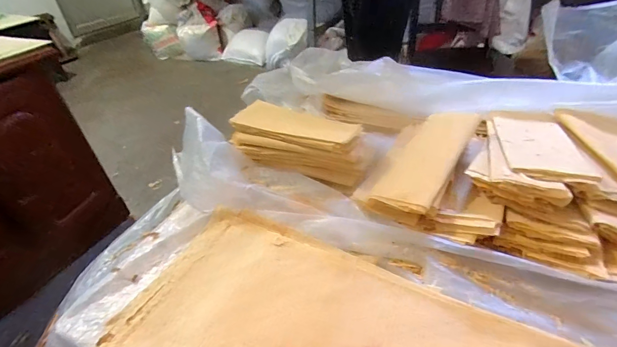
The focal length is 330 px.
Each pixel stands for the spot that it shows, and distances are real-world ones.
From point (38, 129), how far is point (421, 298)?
1.21 m

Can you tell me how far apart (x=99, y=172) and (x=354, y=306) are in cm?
114.3

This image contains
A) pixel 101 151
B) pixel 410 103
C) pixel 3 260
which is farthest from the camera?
pixel 101 151

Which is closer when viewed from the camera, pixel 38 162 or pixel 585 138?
pixel 585 138

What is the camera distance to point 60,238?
1.13 metres

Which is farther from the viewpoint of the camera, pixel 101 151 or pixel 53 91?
pixel 101 151

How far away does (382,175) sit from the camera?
611 mm

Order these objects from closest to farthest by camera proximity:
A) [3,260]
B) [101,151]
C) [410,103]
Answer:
1. [410,103]
2. [3,260]
3. [101,151]

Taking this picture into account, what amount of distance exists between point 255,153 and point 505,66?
1.30 metres

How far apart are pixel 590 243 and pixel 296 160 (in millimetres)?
492

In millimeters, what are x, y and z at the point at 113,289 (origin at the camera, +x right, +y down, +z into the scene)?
(-307, 183, 519)

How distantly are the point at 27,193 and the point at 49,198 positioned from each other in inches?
2.44

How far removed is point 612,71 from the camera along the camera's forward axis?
784 mm

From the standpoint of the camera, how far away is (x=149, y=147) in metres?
1.74

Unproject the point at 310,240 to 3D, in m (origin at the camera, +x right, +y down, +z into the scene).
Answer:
(0.003, 0.111, 0.544)

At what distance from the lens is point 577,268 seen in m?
0.45

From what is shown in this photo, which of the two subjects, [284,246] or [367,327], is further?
[284,246]

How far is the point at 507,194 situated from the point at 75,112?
2.52m

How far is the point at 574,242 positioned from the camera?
470 millimetres

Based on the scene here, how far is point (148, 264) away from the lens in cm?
55.6

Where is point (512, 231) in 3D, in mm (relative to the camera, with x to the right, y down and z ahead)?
(314, 88, 506)

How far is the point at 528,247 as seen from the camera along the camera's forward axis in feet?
1.60

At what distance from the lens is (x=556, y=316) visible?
1.420 ft
